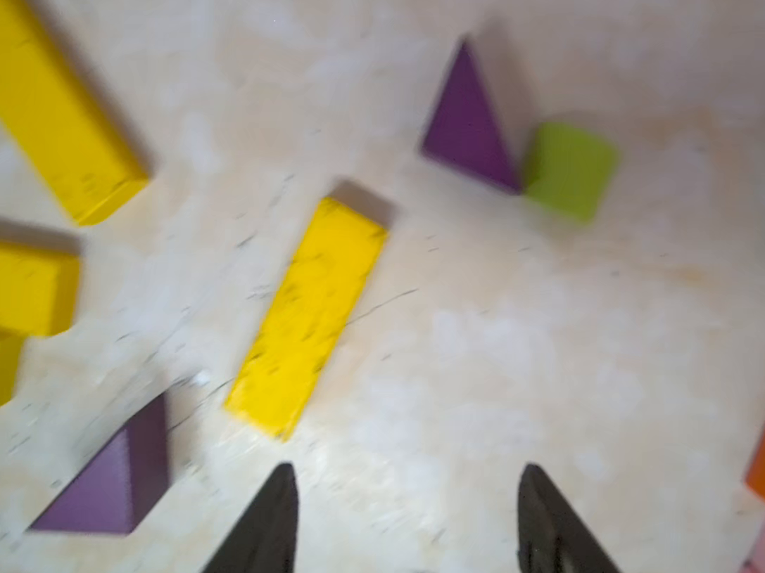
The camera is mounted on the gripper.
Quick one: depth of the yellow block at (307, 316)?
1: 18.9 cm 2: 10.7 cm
1: 18.9 cm

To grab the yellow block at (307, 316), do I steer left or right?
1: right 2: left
2: left

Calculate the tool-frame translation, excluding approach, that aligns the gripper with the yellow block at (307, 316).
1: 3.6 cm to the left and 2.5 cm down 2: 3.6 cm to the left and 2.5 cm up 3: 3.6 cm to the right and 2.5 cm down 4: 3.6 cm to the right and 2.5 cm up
1: 3.6 cm to the left and 2.5 cm down

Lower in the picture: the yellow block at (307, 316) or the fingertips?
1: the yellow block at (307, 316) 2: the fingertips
2: the fingertips

